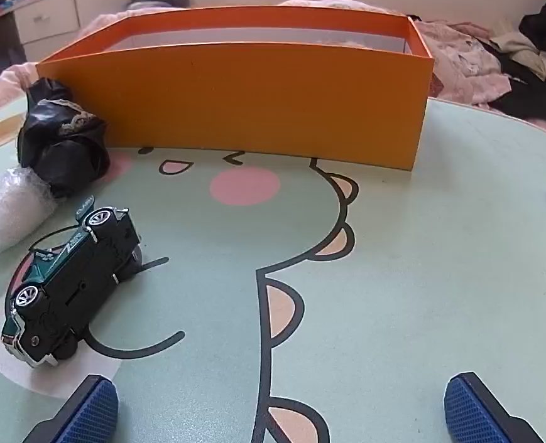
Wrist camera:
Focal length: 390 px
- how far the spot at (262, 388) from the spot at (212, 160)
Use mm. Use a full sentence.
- The segment joining the spot at (262, 388) and the spot at (212, 160) has a length of 141 mm.
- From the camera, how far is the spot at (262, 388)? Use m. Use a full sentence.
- Along the camera's viewing axis, the spot at (262, 388) is 0.114 m out.
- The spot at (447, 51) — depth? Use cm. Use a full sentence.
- From the lens, the spot at (447, 51) is about 85.2 cm away.
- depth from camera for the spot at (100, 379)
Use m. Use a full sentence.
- From where the picture was taken, the spot at (100, 379) is about 0.100 m away.
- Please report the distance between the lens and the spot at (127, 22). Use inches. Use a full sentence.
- In this image, the depth of the spot at (127, 22) is roughly 11.6 in.
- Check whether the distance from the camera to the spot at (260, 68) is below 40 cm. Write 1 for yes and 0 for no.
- 1
